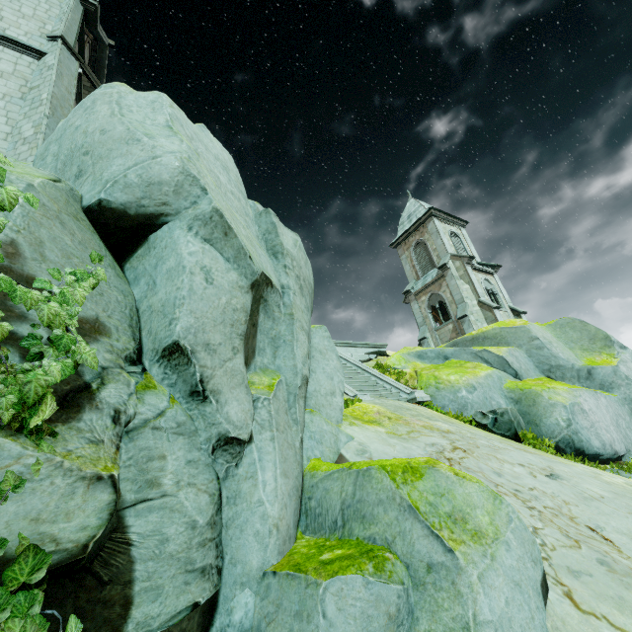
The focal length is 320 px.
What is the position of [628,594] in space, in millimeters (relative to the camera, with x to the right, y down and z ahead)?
(3226, 2879, 3262)

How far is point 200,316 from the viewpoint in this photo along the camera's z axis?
3.56 m

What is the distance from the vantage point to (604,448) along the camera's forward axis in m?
11.1

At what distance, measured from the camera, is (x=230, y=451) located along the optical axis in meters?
3.57

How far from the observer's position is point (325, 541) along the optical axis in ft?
12.6

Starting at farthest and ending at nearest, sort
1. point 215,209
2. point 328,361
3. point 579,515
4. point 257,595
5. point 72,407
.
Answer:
point 328,361
point 579,515
point 215,209
point 257,595
point 72,407

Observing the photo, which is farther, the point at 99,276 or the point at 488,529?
the point at 488,529

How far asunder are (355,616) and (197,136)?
6.59 meters

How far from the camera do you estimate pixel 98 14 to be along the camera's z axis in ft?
48.1

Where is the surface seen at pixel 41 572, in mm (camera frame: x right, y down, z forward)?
(-1461, 1366, 1685)

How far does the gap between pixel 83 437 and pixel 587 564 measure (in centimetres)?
530

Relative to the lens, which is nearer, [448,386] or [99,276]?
[99,276]

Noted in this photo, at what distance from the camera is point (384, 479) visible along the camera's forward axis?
3797 mm

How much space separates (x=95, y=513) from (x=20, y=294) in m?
1.47

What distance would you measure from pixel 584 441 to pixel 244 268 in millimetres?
13155

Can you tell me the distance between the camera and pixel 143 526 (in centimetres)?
262

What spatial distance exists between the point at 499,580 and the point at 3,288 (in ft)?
15.2

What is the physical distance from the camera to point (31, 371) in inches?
75.0

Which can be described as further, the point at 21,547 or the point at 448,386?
the point at 448,386

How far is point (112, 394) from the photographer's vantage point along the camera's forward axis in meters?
2.65

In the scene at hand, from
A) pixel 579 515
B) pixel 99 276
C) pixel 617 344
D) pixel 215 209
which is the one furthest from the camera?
pixel 617 344

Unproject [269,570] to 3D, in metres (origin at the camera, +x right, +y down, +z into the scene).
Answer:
(-0.49, 2.64, 3.28)

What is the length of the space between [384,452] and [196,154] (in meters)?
5.71
